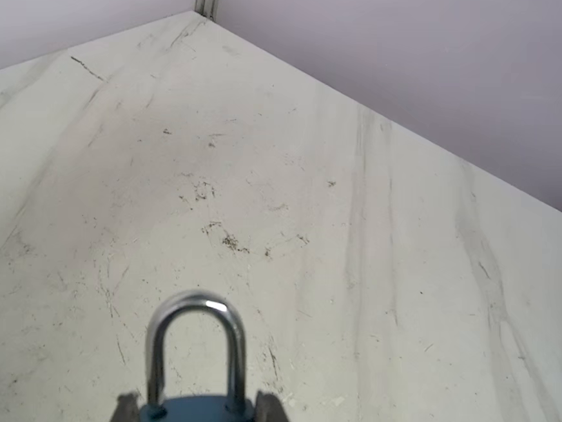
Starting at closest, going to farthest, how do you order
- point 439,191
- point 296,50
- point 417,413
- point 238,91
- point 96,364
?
point 96,364 < point 417,413 < point 439,191 < point 238,91 < point 296,50

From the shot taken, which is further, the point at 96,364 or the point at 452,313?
the point at 452,313

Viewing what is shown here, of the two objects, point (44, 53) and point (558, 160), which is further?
point (558, 160)

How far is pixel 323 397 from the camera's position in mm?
345

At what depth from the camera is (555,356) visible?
441mm

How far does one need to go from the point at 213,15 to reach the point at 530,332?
2.201 feet

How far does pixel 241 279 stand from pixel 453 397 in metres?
0.184

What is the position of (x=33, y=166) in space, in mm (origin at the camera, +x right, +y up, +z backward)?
(-256, 42, -409)

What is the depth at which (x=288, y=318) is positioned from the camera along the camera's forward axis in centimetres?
38.2

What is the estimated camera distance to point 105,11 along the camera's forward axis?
619 millimetres

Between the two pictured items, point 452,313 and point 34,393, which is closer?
point 34,393

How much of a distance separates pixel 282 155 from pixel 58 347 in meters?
0.324

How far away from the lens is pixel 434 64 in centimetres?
65.8

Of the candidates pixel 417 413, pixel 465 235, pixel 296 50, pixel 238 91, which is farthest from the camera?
pixel 296 50

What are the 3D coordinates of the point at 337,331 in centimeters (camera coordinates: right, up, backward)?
(4.3, -9.3, -38.7)

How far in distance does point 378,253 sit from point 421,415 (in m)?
0.147

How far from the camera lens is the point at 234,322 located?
0.102 metres

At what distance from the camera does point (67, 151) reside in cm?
43.6

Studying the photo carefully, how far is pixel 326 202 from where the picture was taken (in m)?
0.497

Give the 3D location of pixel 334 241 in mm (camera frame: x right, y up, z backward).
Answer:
(49, -28, -460)

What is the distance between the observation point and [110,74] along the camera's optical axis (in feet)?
1.817

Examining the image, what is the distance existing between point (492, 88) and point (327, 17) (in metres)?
0.253

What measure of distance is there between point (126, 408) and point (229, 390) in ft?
0.070
